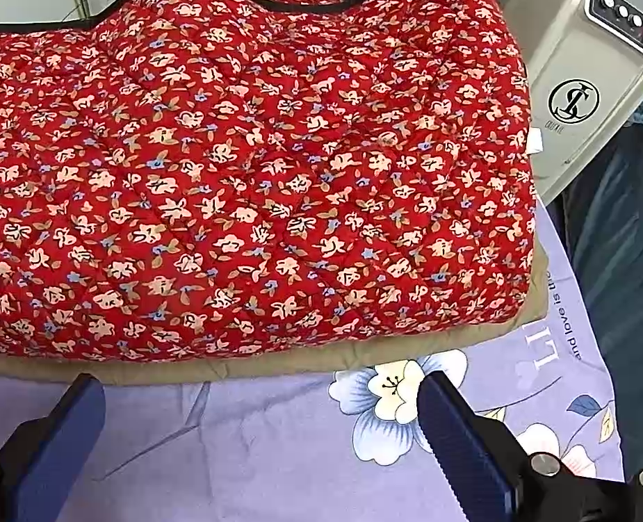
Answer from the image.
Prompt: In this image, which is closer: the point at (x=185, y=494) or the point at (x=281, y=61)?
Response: It's the point at (x=281, y=61).

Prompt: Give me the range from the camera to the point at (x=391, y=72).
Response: I'd say 25.0 centimeters.

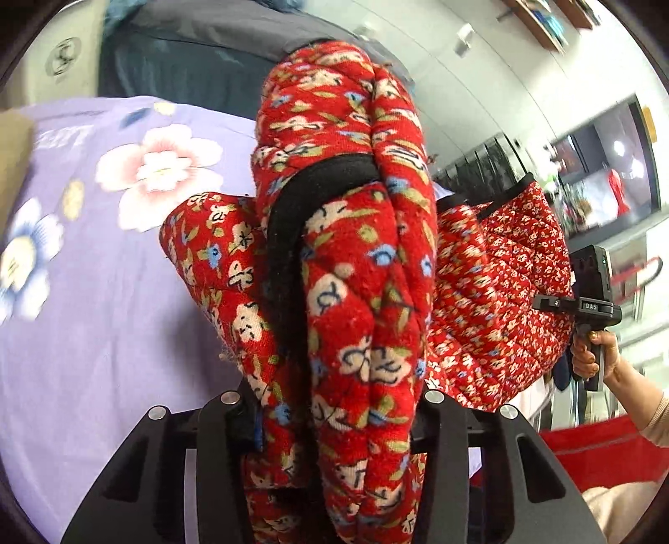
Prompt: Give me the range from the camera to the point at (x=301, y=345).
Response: I'd say 7.1 centimeters.

